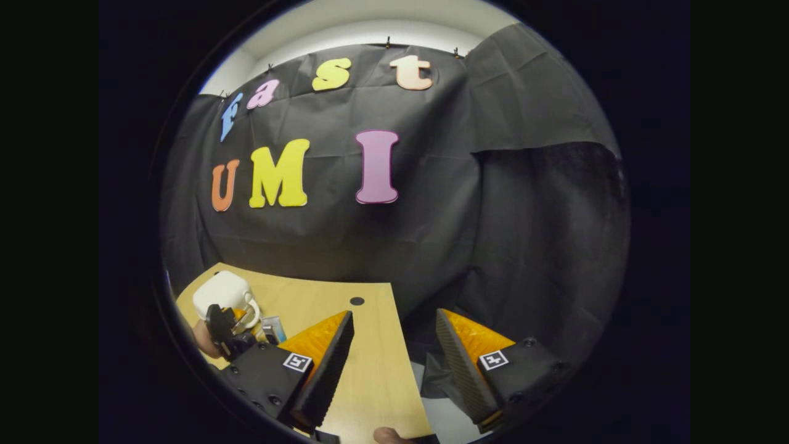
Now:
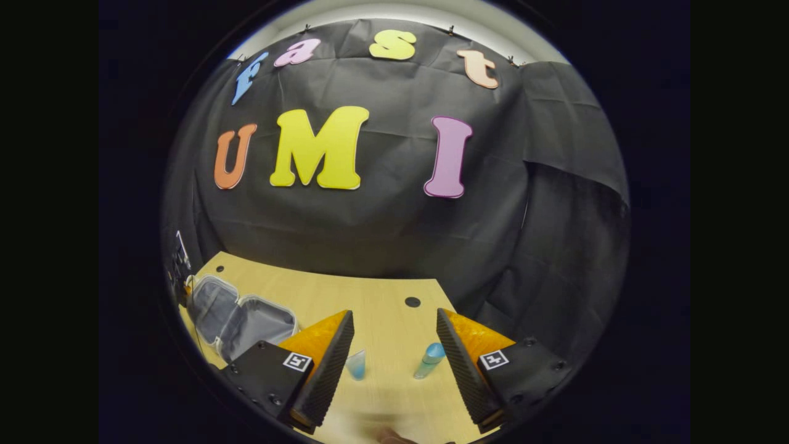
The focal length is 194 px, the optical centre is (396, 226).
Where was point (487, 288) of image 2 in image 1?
[453, 292]
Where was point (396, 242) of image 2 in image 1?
[345, 248]
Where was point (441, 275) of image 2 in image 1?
[394, 279]
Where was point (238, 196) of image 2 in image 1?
[229, 216]
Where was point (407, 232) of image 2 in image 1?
[352, 238]
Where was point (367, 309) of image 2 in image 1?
[316, 304]
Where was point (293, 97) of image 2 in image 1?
[260, 135]
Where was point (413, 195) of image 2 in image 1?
[349, 205]
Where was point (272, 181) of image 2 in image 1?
[251, 204]
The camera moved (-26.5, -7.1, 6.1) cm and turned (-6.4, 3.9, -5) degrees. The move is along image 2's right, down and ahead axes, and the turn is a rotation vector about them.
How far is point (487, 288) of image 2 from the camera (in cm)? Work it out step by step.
In image 1: (453, 292)
Lens distortion: too large to triangulate
Depth by eye ≈ 87.1 cm
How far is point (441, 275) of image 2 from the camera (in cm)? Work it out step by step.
In image 1: (394, 279)
Lens distortion: too large to triangulate
Depth by eye ≈ 78.0 cm
